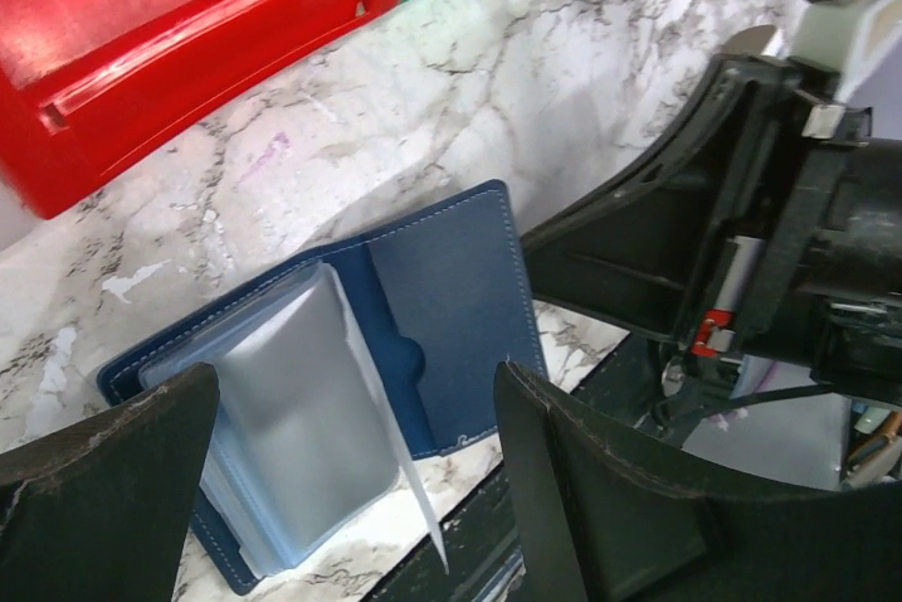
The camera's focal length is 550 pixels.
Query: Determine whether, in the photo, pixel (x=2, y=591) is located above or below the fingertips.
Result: below
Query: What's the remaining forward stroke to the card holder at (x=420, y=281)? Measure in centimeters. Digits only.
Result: 5.8
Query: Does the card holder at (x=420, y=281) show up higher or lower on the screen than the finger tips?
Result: higher
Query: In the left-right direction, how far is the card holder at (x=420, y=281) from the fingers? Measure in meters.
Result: right by 0.021
